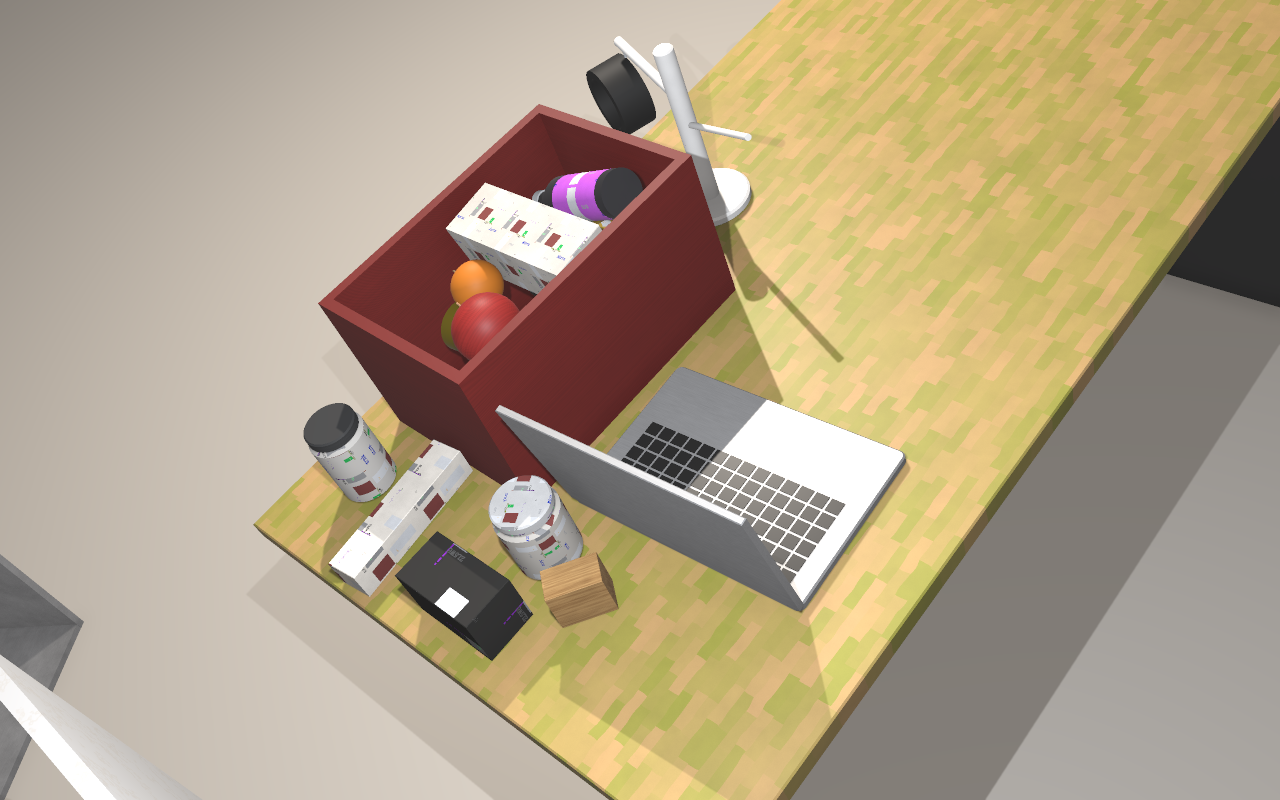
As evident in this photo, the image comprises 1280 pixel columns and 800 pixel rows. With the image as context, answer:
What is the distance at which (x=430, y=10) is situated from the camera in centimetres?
388.3

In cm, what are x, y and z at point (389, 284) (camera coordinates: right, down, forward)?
(-29.8, -13.8, 145.9)

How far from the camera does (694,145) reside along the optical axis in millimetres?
1581

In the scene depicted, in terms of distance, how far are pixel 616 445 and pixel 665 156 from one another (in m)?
0.336

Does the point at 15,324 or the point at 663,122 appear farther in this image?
the point at 15,324

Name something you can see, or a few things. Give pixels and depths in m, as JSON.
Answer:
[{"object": "box", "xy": [401, 517], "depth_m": 1.407}, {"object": "bottle", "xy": [592, 193], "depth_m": 1.418}]

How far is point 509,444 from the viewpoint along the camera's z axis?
1346 millimetres

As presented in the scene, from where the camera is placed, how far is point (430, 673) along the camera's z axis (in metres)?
2.268

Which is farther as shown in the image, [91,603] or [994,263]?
[91,603]

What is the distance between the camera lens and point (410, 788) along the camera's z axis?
2127 millimetres

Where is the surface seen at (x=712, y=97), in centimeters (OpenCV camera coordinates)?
(10.8, -44.9, 181.8)

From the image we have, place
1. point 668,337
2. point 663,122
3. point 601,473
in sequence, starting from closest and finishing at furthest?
1. point 601,473
2. point 668,337
3. point 663,122

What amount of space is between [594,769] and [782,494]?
13.60 inches

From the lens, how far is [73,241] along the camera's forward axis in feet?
11.875

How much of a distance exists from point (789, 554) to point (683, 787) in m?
0.259

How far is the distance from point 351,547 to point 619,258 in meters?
0.449

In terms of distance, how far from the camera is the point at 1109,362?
2269 mm

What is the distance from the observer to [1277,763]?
68.73 inches
